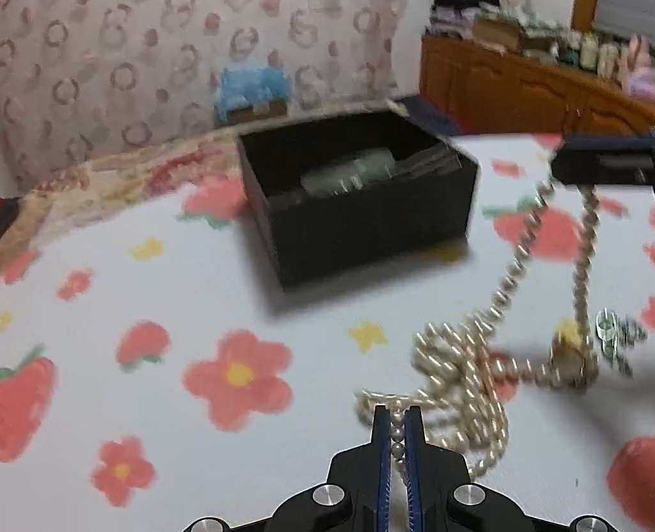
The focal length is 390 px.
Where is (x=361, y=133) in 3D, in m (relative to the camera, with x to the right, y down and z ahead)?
(0.025, -0.110, 0.312)

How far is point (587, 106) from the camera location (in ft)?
3.743

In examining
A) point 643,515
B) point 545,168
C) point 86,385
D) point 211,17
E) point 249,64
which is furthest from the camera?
point 249,64

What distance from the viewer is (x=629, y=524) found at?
0.324ft

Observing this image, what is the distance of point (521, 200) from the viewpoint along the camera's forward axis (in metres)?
0.293

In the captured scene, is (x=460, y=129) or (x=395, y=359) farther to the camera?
(x=460, y=129)

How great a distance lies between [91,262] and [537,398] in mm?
318

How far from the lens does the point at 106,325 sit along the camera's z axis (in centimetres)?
22.0

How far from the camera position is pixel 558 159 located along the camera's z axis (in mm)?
137

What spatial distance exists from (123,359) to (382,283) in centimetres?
15.6

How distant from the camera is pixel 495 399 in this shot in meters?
0.156

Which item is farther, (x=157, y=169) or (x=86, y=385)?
(x=157, y=169)

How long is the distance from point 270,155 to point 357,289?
0.140 metres

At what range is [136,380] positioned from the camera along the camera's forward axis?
18.5 centimetres

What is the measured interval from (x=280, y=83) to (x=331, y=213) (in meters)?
1.916

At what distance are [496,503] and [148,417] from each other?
162 millimetres

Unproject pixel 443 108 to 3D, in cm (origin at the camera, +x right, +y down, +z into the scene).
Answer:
(62.1, -91.8, 205.2)

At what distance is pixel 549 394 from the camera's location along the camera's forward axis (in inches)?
6.16

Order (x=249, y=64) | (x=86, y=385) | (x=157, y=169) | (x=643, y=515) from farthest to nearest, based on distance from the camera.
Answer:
(x=249, y=64), (x=157, y=169), (x=86, y=385), (x=643, y=515)

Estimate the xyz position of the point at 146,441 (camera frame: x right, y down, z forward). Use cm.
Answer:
(-8.8, 7.7, 15.7)

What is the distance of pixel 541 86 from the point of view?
132.2cm

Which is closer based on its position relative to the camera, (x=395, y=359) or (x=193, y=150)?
(x=395, y=359)

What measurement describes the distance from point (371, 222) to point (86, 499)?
0.206 metres
